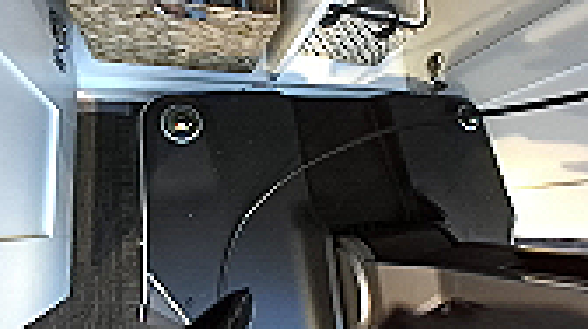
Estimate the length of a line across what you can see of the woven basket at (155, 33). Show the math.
True size ≈ 28.5 cm
Endpoints: (83, 27), (264, 43)
Size in pixels = √((264 - 83)² + (43 - 27)²) = 182 px
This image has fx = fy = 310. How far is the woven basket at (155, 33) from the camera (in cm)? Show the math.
Distance = focal length · true size / size in pixels = 310 · 28.5 / 182 = 48.5 cm
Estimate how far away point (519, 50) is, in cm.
58.6
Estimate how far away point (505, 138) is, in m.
0.640
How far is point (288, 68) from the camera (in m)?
0.722
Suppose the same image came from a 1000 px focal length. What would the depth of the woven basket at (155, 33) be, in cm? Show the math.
Distance = focal length · true size / size in pixels = 1000 · 28.5 / 182 = 156.6 cm
